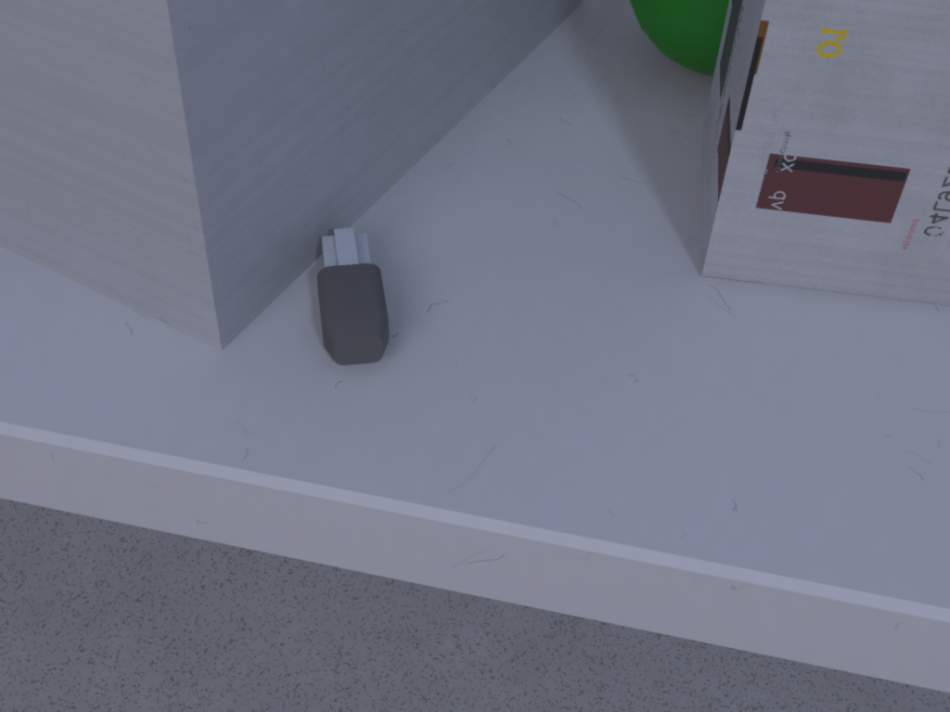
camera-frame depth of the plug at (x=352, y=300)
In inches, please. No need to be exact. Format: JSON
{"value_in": 12}

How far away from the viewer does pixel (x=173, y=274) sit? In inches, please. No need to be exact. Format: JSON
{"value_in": 11}

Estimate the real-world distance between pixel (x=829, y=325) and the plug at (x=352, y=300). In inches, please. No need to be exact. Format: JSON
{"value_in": 5}

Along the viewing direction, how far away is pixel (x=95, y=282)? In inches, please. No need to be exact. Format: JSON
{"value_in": 12}

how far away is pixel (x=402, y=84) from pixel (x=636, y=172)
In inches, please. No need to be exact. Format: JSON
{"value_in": 3}

